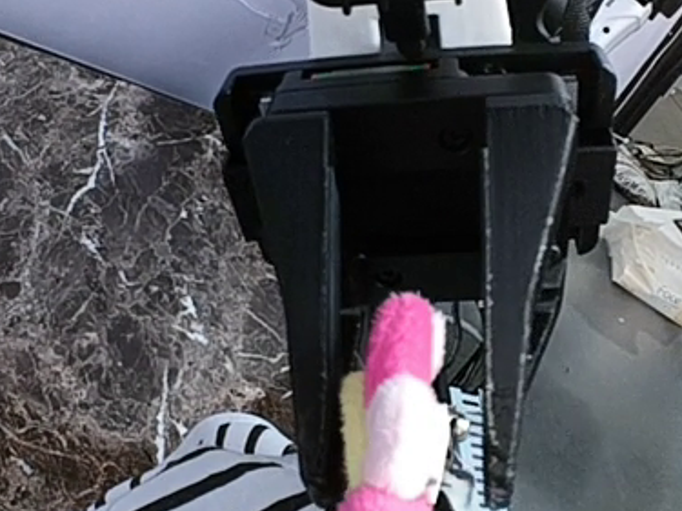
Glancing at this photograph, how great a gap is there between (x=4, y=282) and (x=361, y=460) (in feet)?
1.307

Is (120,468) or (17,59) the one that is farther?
(17,59)

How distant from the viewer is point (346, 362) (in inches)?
4.68

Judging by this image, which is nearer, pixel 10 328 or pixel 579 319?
pixel 10 328

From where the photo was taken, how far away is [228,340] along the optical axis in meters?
0.462

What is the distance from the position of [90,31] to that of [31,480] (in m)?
0.487

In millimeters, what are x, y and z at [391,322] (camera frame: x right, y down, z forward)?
(8, 10, 92)

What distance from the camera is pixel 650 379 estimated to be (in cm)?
67.3

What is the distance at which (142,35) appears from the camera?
0.624 metres

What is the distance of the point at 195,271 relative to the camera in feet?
1.610

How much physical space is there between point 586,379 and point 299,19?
48.6 cm

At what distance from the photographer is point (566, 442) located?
21.31 inches

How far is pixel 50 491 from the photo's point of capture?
325 millimetres

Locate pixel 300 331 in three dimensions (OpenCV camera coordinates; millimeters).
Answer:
(-7, 14, 116)

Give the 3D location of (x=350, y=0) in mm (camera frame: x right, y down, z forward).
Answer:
(2, -51, 118)

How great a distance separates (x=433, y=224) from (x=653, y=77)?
0.657 meters

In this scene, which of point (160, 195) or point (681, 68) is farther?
point (681, 68)

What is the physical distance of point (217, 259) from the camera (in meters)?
0.510

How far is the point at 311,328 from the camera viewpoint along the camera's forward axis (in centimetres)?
11.5

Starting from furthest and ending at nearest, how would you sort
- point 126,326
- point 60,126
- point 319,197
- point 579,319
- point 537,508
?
point 579,319 → point 60,126 → point 537,508 → point 126,326 → point 319,197

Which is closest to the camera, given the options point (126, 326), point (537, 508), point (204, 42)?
point (126, 326)

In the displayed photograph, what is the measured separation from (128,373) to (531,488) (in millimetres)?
335

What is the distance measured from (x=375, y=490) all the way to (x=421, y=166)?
8.6cm
